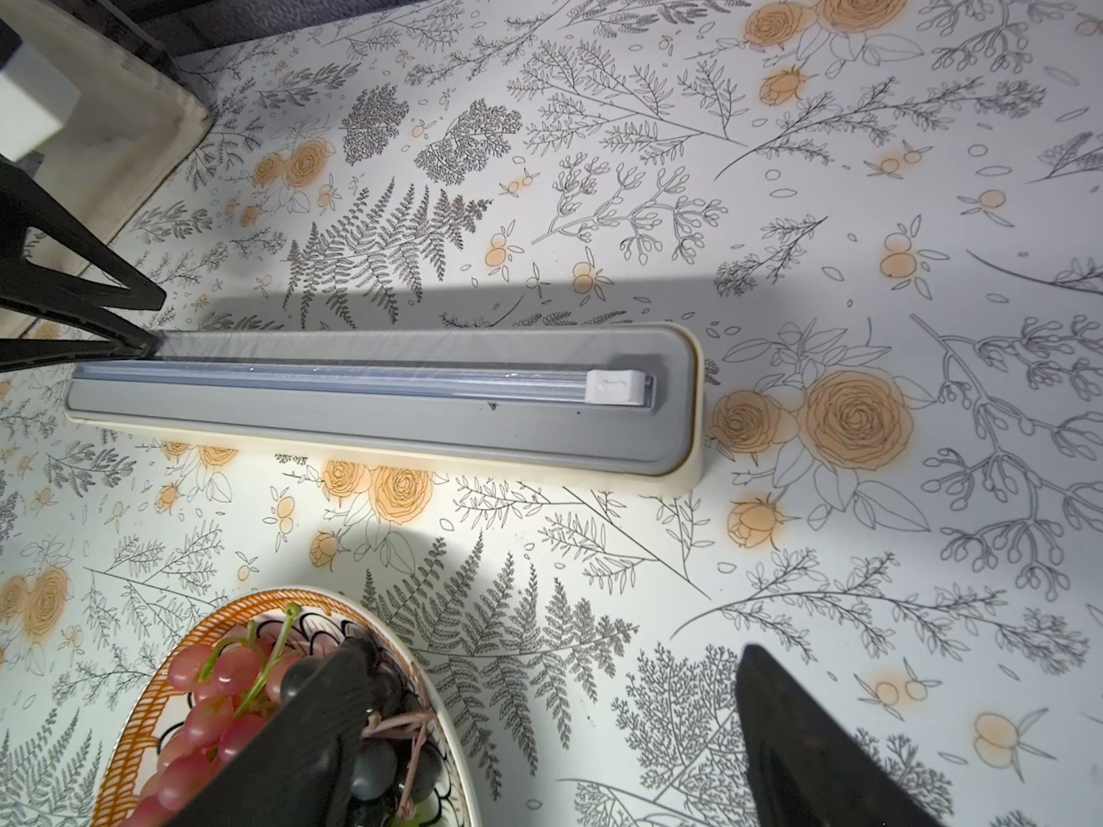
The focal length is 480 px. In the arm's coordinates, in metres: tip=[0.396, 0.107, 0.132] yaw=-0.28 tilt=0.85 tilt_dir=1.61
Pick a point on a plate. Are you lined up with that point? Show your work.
Plate: at (331, 618)
Where the gripper would land, going straight down: (642, 625)
Gap right in the picture: about -0.132 m
Gap up in the picture: about 0.000 m
Picture right, in the arm's axes = (cos(yaw), sin(yaw)) = (cos(-0.28), sin(-0.28)) = (0.961, -0.276)
Picture up, in the arm's axes = (-sin(yaw), cos(yaw)) = (0.276, 0.961)
Move = gap right * picture right + gap up * picture up = -0.132 * (0.961, -0.276) + 0.000 * (0.276, 0.961) = (-0.127, 0.036) m
Goal = tip + move = (0.396, 0.107) + (-0.127, 0.036) = (0.269, 0.143) m
Length of the move = sqrt((-0.127)^2 + 0.036^2) = 0.132 m
Lined up (within 0.02 m)? 0.132 >= 0.02, so no
